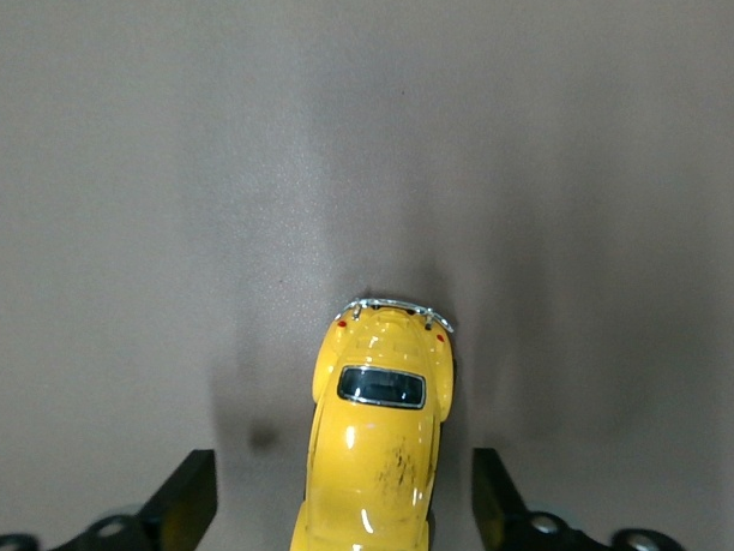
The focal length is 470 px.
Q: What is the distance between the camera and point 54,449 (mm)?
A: 178 mm
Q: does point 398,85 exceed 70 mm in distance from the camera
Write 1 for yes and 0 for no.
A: 1
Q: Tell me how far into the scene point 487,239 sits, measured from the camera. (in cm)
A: 16.0 cm
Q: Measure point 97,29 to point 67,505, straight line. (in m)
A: 0.179 m
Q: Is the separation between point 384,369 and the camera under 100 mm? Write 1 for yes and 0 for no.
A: 0
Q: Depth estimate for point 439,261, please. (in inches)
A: 6.4 in
